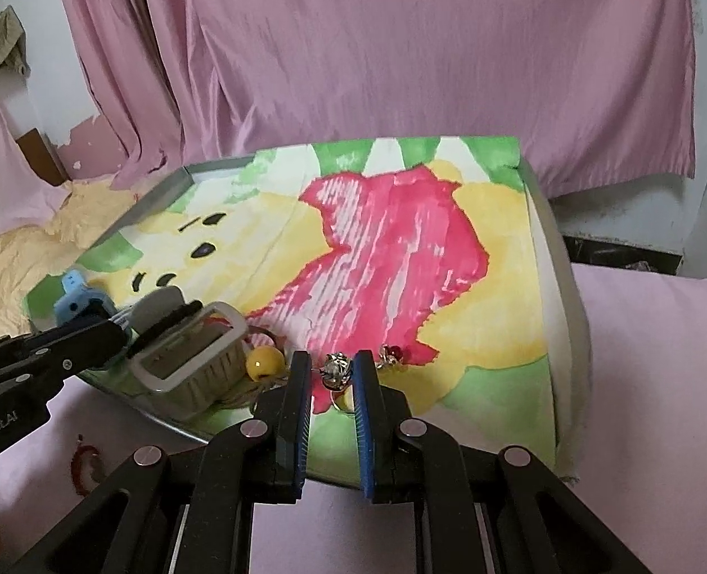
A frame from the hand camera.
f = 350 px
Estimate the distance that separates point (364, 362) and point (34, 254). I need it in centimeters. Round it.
approximately 160 cm

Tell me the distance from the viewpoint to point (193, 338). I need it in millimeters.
approximately 154 mm

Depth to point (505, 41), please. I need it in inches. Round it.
approximately 24 in

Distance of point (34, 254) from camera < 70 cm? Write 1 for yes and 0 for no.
0

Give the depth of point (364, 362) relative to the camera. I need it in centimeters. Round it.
approximately 11 cm

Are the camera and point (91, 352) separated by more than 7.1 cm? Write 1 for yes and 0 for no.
1

